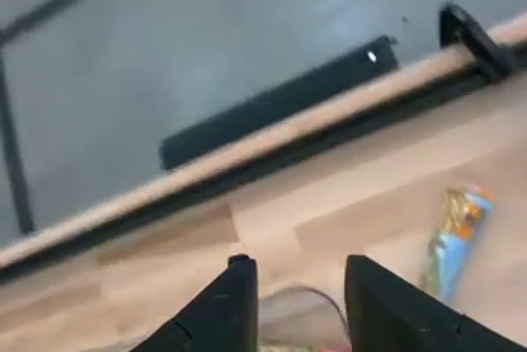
Operator: With the camera held level facing south, which way from centre lies the wrapper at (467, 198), west or east?
Robot: West
Operator: Measuring sideways from the wrapper, which edge of the frame, left or right, could a ruler reach only in the longest distance?
Robot: Left
